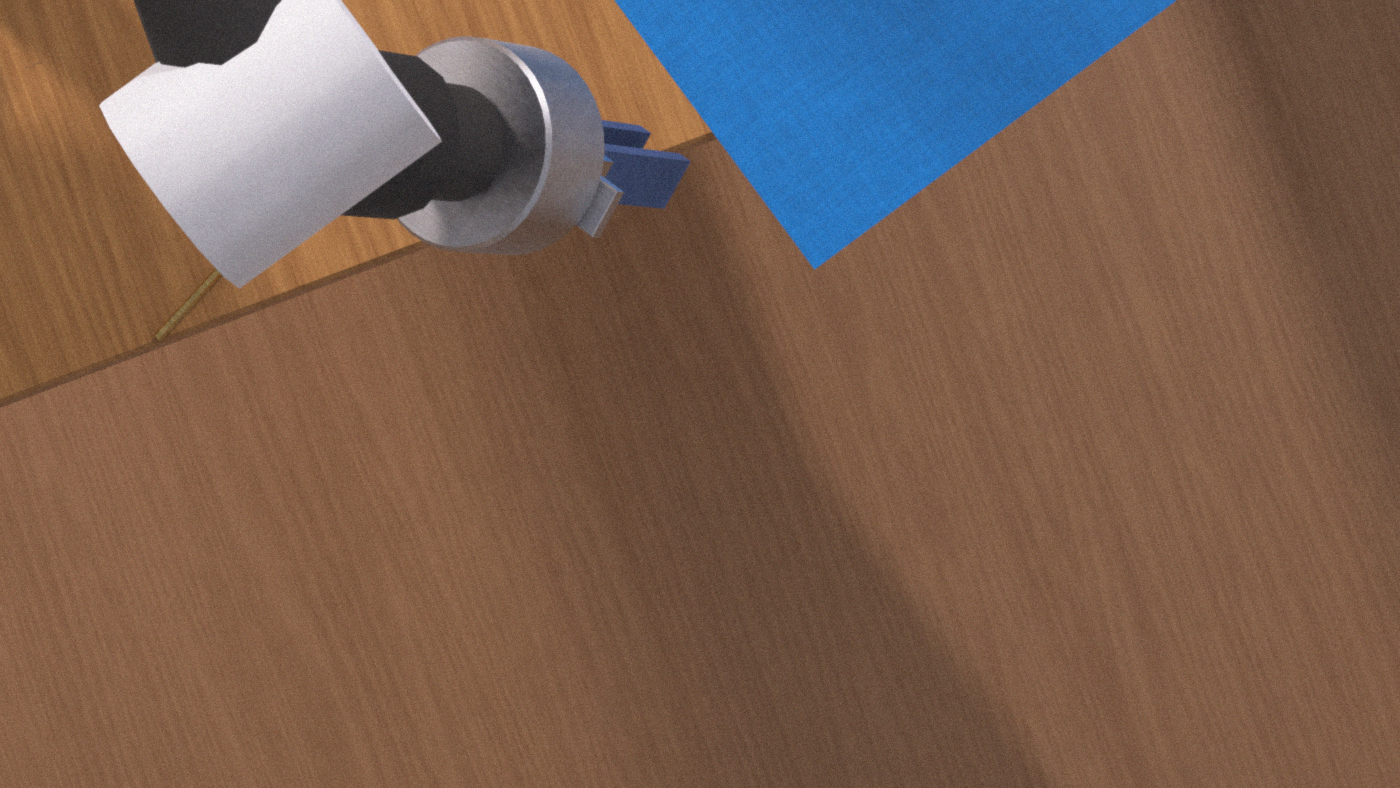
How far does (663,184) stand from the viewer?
1212 mm

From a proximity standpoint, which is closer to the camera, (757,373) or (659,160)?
(659,160)

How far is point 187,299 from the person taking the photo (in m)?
1.345

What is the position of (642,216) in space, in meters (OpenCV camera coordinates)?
(-0.041, -0.127, 2.083)

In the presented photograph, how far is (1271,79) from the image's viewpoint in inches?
81.98

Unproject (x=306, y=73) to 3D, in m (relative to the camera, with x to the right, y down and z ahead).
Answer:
(-0.130, -0.106, 0.963)

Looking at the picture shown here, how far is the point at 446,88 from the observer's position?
104.9cm

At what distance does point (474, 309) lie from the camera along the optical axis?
2.083 metres

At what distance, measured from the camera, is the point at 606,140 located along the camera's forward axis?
1.203m

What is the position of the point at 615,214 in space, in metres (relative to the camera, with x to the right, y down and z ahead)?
(-0.060, -0.128, 2.083)

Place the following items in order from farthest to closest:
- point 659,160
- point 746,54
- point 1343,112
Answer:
point 1343,112
point 746,54
point 659,160

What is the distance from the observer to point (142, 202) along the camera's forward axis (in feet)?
4.422

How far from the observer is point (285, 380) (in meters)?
2.083

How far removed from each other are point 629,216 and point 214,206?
112.3cm

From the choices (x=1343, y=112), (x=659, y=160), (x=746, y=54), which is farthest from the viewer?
(x=1343, y=112)

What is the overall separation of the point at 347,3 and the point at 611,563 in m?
0.802

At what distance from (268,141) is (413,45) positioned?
391 mm

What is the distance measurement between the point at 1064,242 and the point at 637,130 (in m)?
0.909

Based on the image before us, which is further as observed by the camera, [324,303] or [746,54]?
[324,303]

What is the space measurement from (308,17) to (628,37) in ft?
1.297

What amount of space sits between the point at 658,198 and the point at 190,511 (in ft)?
3.114

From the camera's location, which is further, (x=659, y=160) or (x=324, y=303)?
(x=324, y=303)

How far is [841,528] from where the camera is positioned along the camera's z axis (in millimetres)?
2084
